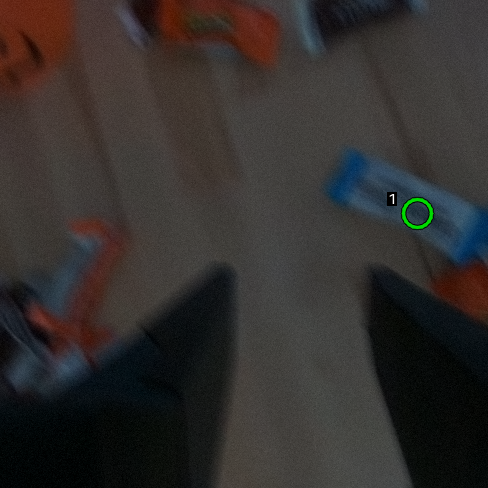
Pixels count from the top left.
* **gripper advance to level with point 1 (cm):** 16.4
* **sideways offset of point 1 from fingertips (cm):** right: 7.5
